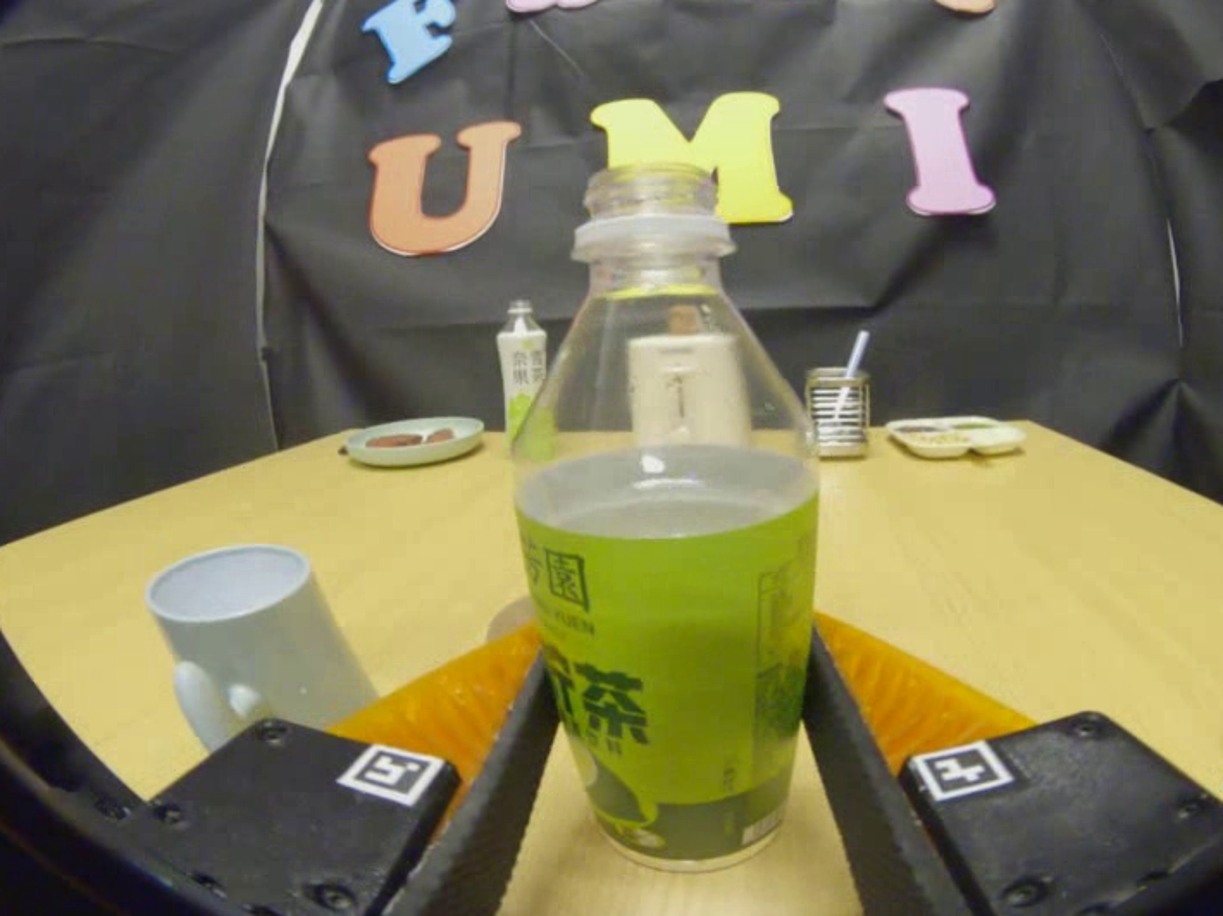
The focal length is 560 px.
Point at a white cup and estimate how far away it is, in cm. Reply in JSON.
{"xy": [266, 674], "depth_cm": 11.9}
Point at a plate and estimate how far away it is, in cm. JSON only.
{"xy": [397, 455], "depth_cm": 61.4}
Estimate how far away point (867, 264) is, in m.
0.795
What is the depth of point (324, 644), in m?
0.147
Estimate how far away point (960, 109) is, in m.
0.711
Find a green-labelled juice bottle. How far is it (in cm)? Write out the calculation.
Pixel: (664, 441)
Edges: (520, 522), (817, 512)
Span in pixels = √((817 - 520)² + (522 - 512)²) = 297 px
Physical span ≈ 5.8 cm
Distance from the camera = focal length × physical span / span in pixels = 560 × 5.8 / 297 = 10.9 cm
